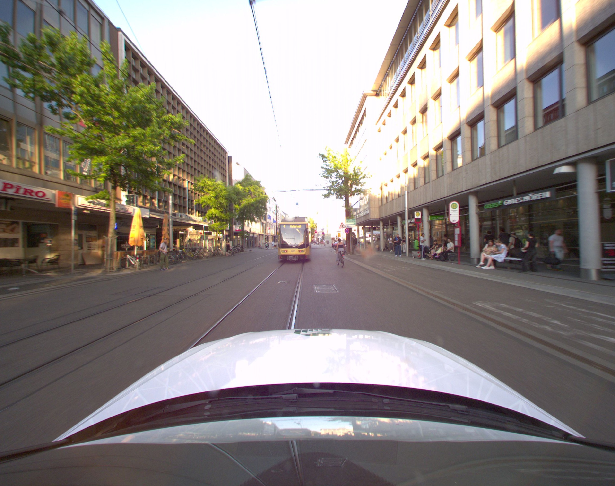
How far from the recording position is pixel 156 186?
1335 centimetres

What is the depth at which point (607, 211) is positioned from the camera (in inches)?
485

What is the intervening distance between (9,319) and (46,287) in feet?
15.1

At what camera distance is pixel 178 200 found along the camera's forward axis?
26700mm

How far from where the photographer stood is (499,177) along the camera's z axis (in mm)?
10292

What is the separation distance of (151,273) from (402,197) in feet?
63.9

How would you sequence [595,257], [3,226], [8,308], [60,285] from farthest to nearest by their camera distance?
[3,226], [60,285], [595,257], [8,308]

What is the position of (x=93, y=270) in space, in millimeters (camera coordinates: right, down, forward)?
(-12049, 1502, 13480)

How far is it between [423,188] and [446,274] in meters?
9.11

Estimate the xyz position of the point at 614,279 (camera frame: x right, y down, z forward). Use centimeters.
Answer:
(940, 110, 710)

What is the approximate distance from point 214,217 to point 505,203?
24.7 m

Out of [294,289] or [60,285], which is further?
[60,285]

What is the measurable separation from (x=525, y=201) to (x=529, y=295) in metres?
5.50

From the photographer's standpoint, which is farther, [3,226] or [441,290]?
[3,226]

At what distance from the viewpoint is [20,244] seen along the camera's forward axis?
464 inches

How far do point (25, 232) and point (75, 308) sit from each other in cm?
1125

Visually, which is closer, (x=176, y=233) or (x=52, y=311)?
(x=52, y=311)

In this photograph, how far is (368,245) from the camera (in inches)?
1462

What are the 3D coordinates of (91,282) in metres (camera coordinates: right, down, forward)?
(-8.65, 1.58, 9.58)

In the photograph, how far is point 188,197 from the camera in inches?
1126

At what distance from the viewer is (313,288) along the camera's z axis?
7.69 metres

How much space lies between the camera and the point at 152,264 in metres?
16.5

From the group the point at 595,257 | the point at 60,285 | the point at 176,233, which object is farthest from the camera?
the point at 176,233
